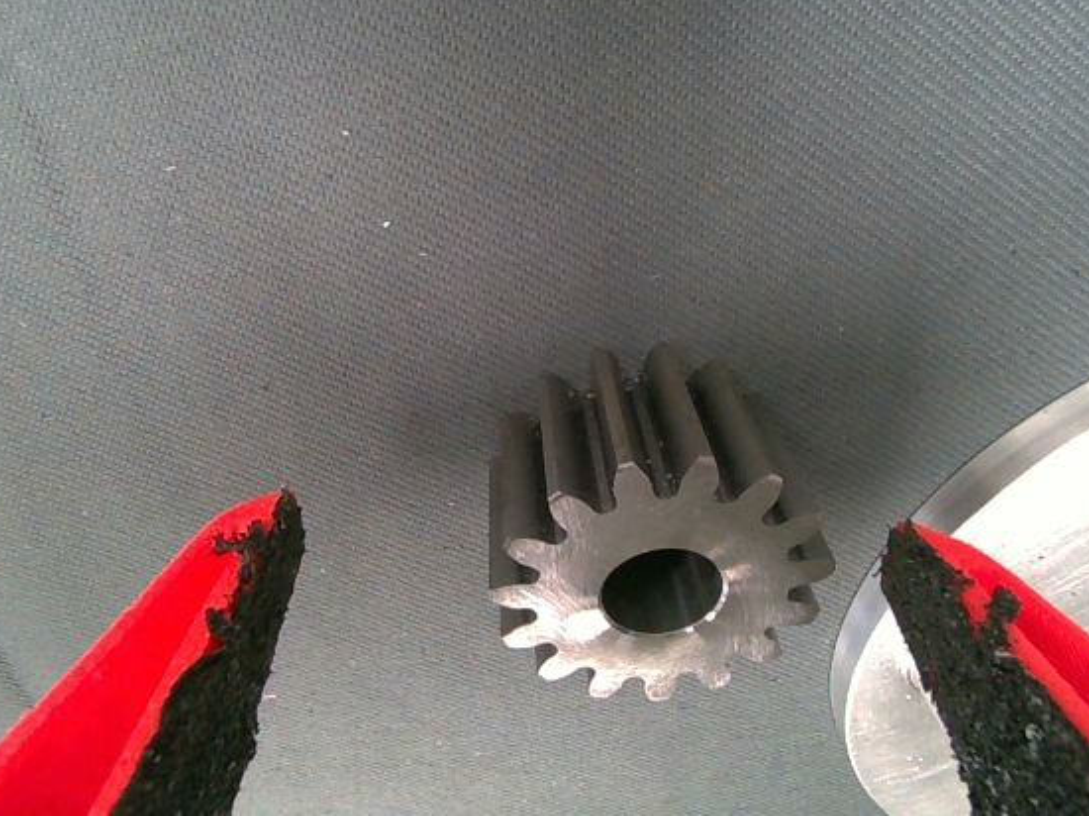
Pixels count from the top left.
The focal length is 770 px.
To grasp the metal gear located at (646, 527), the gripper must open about 36 millimetres.
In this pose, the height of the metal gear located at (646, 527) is 26 millimetres.
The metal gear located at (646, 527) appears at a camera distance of 87 millimetres.
